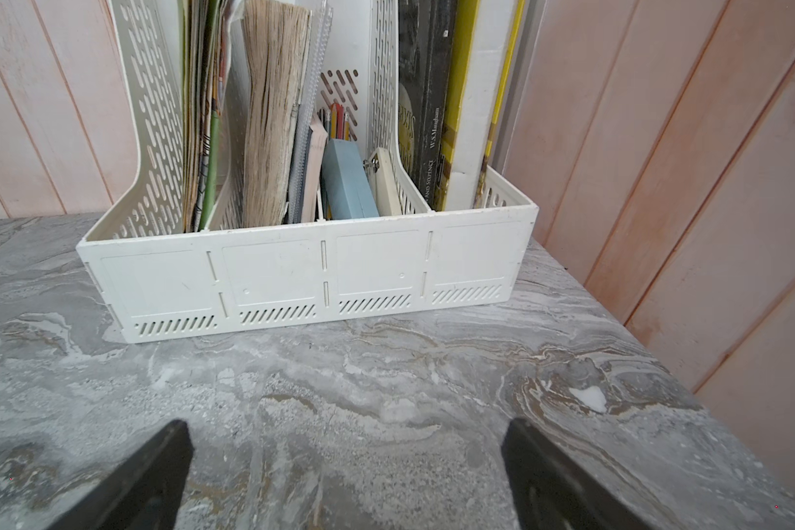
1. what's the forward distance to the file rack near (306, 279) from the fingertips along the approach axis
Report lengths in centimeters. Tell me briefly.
14.9 centimetres along the approach axis.
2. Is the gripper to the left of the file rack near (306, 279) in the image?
no
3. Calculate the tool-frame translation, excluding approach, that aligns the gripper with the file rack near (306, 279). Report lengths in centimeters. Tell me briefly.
Move 3.5 centimetres left and 3.9 centimetres down.
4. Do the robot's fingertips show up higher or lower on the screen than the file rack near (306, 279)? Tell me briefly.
The robot's fingertips are lower in the picture.
